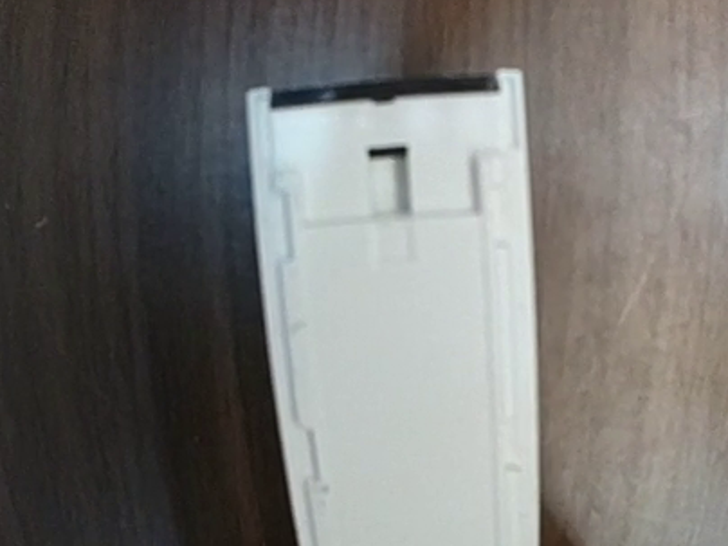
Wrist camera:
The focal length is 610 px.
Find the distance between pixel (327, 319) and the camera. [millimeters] Approx. 62 millimeters
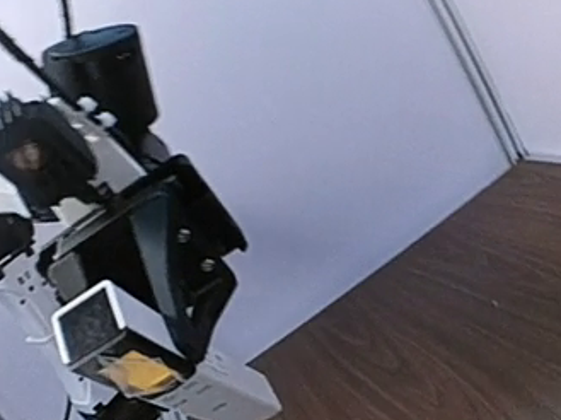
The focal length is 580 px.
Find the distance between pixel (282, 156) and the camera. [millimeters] Approx. 905 millimeters
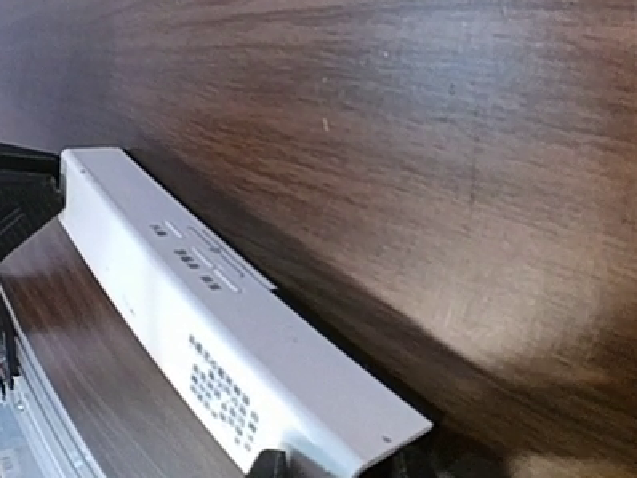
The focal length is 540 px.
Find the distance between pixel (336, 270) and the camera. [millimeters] Approx. 116 millimeters
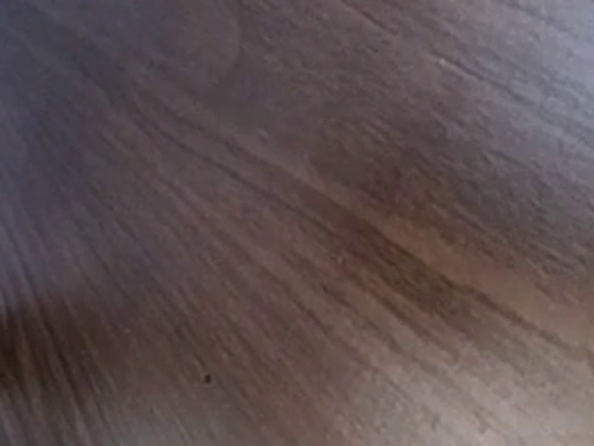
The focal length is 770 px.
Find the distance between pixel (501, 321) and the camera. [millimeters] Approx. 133 millimeters
